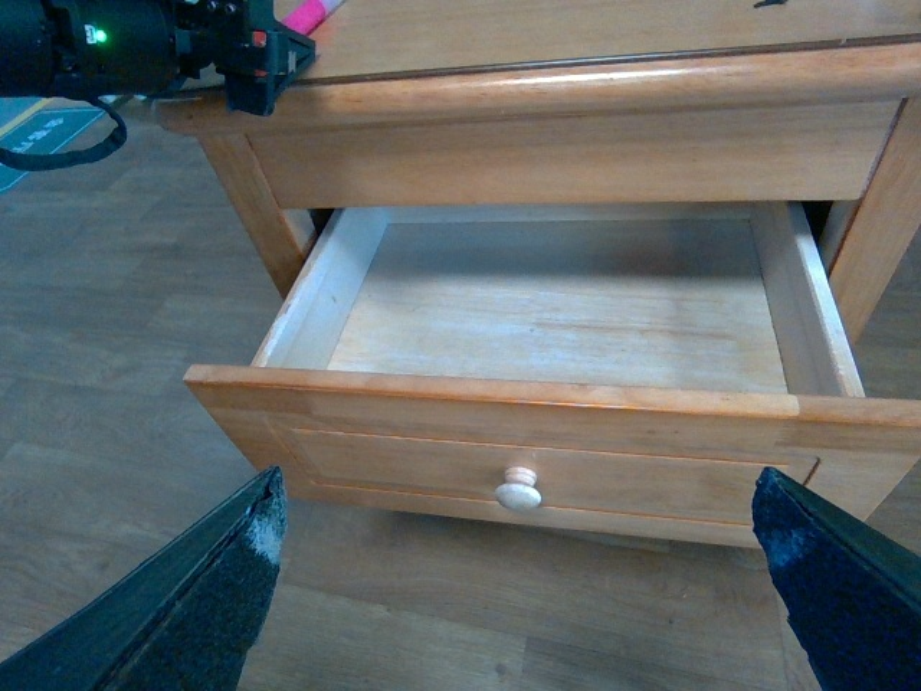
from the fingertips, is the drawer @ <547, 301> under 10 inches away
no
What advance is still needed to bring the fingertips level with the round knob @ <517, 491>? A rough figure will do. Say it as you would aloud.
six inches
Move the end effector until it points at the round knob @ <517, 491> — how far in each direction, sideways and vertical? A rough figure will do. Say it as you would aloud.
one inch to the right, six inches down
